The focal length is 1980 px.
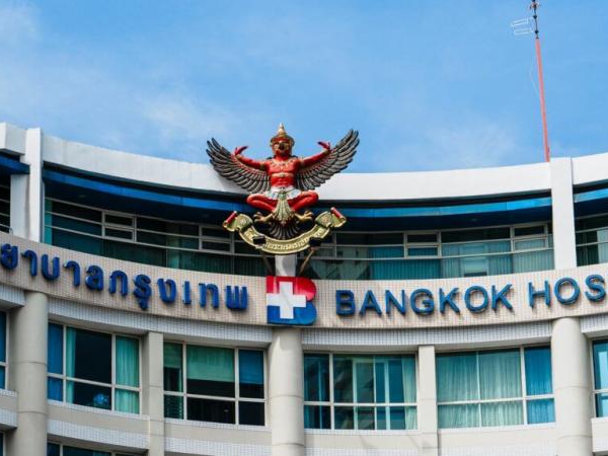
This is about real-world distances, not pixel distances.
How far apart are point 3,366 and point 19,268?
2950 millimetres

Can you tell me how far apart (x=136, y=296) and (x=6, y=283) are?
4.48 meters

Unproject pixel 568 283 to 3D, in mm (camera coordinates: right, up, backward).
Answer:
(8325, -1735, -62286)

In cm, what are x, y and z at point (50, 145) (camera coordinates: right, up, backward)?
(-780, 254, -6106)

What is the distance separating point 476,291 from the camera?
63.1 metres

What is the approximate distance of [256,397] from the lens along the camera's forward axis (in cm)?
6220

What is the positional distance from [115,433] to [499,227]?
14.6 metres

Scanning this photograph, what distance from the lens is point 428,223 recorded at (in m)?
64.7

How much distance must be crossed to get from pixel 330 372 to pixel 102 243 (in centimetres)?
831

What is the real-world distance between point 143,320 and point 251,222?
182 inches

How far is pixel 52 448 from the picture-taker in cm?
5871

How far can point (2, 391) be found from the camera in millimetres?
57376

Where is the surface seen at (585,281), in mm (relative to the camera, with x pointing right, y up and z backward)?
(8812, -1667, -62126)

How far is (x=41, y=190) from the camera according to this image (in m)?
60.4

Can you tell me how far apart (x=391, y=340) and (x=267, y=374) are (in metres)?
4.12

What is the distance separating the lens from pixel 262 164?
63198 millimetres

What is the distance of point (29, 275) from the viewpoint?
193 ft

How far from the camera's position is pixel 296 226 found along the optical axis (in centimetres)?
6247
